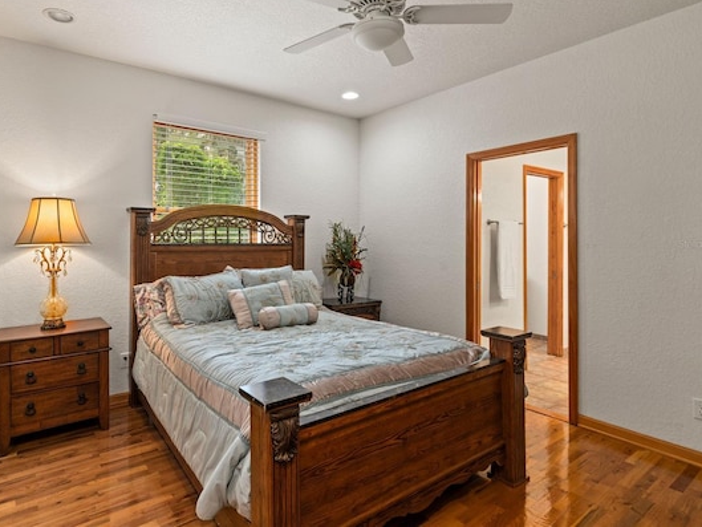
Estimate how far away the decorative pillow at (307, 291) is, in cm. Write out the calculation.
Endpoints: (293, 270), (319, 308)
Real size ≈ 38.1 cm
Size in pixels = sqrt((319 - 293)^2 + (308 - 270)^2) = 46 px
Focal length ≈ 430 px
Distance = focal length * real size / size in pixels = 430 * 38.1 / 46 = 356.2 cm
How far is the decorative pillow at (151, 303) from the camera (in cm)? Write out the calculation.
Endpoints: (139, 284), (141, 328)
Real size ≈ 33.2 cm
Size in pixels = sqrt((141 - 139)^2 + (328 - 284)^2) = 44 px
Distance = focal length * real size / size in pixels = 430 * 33.2 / 44 = 324.5 cm
